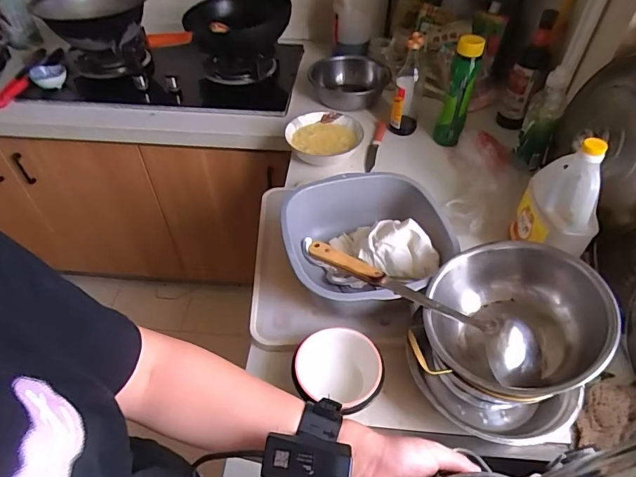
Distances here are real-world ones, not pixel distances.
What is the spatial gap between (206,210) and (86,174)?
1.128ft

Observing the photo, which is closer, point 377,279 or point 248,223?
point 377,279

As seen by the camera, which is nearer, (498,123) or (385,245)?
(385,245)

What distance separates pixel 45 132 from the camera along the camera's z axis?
110.3cm

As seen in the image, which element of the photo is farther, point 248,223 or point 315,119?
point 248,223

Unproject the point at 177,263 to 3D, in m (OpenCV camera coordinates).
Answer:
(-0.485, 0.086, 1.472)

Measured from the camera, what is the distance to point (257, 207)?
1294 millimetres

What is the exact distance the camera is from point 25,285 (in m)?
0.274

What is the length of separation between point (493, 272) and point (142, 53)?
113.0 centimetres

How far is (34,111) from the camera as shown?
1088 millimetres

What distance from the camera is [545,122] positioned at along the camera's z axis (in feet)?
2.869

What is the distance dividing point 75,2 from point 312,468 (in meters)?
1.252

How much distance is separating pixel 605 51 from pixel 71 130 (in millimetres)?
1223

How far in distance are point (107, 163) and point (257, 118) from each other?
449mm

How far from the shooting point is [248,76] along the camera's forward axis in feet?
3.812

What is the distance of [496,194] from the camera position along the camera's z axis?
0.852 metres

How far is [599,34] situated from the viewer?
866 mm

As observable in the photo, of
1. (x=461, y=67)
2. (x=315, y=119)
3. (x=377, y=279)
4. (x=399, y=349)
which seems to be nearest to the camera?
(x=377, y=279)

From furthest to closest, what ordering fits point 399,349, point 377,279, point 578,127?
point 578,127 → point 399,349 → point 377,279

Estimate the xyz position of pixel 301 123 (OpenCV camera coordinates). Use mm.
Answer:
(-39, -269, 999)

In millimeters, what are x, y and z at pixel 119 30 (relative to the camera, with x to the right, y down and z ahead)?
(-500, -524, 1075)

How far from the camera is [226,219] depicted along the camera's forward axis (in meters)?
1.349

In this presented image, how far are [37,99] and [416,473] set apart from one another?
122.4 centimetres
